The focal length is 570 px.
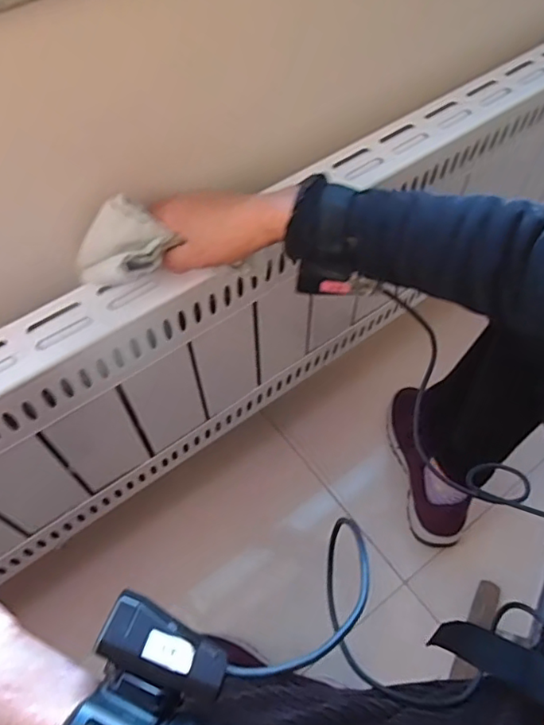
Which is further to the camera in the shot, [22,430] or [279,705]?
[22,430]

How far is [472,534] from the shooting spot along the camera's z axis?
0.812 meters

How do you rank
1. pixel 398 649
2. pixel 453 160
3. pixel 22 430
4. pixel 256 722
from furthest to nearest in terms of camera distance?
1. pixel 398 649
2. pixel 453 160
3. pixel 22 430
4. pixel 256 722

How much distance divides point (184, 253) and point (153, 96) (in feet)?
0.657

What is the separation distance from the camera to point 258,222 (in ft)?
1.444

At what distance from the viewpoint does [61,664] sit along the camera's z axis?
11.58 inches

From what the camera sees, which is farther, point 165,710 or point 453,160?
point 453,160

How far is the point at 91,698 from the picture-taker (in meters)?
0.281

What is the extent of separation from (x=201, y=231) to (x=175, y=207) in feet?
0.105

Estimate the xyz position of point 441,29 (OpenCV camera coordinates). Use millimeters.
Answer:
(213, -419, 713)

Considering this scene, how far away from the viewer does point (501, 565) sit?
798 millimetres

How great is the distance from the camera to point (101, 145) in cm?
56.1

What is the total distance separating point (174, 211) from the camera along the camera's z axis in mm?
461

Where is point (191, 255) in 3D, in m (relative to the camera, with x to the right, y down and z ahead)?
(-0.066, -0.087, 0.462)

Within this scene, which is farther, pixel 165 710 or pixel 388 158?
pixel 388 158

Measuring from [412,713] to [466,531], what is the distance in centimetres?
44.7

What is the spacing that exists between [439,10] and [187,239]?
481mm

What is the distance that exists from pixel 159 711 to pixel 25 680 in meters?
0.068

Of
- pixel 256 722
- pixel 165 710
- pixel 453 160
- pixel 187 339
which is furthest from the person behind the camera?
pixel 453 160

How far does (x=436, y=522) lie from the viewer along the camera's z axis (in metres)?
0.801

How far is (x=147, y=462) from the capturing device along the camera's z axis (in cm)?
68.7

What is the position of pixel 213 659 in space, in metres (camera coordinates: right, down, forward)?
(-0.031, 0.156, 0.299)
